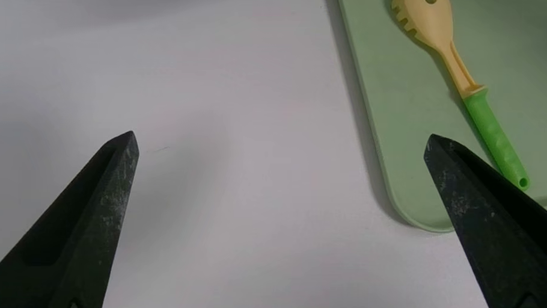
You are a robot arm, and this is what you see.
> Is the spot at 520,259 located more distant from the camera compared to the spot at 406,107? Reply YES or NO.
NO
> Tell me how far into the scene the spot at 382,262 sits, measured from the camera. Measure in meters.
The camera's distance to the spot at 382,262 comes out to 0.268 m.
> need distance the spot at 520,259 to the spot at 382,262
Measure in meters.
Between the spot at 520,259 and the spot at 382,262, the distance is 0.194 m.
